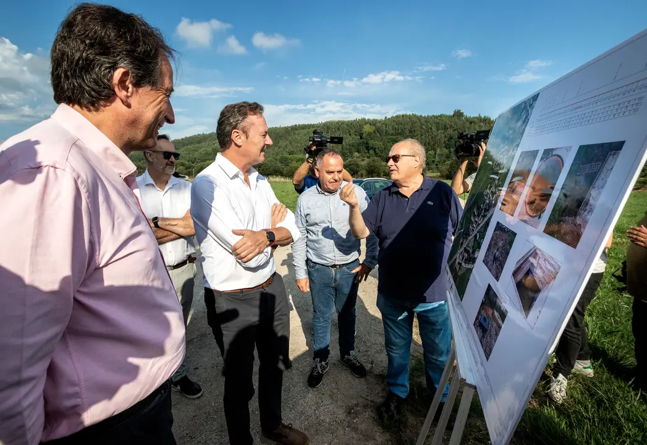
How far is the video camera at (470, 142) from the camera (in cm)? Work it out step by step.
Endpoints: (457, 138), (488, 138)
Physical size ≈ 29.5 cm
Size in pixels = 488 - 457 = 31 px
Focal length ≈ 290 px
Depth = focal length × physical size / size in pixels = 290 × 29.5 / 31 = 276.0 cm
